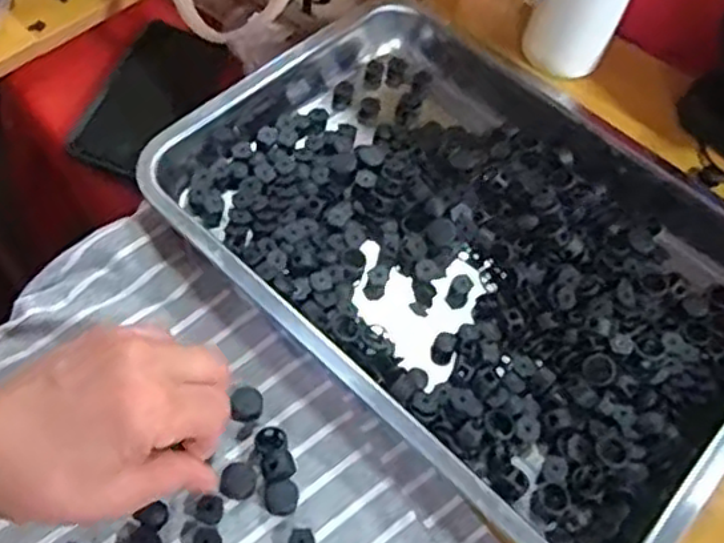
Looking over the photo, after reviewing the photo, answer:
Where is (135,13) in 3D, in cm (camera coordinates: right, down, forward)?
(-20.3, -22.9, 68.5)

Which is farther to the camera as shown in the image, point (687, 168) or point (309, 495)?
point (687, 168)

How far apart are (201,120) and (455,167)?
16.2 centimetres

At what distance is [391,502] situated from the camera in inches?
16.37

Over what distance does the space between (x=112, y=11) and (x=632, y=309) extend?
0.481 meters

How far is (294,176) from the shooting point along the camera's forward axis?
0.507 meters

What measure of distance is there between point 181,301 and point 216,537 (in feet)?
0.448

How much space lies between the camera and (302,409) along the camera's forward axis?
43.7cm

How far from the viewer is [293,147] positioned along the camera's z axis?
52.4 cm

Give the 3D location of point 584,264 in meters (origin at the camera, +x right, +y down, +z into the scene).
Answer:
(0.129, -0.005, 0.481)

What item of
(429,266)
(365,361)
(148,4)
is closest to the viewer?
(365,361)

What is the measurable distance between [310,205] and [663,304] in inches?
8.49

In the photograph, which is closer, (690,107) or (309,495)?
(309,495)

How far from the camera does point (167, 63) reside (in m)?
0.855

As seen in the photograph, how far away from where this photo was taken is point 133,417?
317 millimetres

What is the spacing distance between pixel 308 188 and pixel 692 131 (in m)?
0.282

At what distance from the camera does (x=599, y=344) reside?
452mm

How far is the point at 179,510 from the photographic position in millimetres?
399

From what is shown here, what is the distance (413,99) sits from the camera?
562 mm

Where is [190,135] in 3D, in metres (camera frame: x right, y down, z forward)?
(-0.107, -0.085, 0.486)

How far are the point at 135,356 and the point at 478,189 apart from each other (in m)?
0.260

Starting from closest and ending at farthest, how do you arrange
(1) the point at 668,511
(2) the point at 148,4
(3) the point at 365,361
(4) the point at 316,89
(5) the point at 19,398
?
(5) the point at 19,398 → (1) the point at 668,511 → (3) the point at 365,361 → (4) the point at 316,89 → (2) the point at 148,4

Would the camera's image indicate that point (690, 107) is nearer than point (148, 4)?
Yes
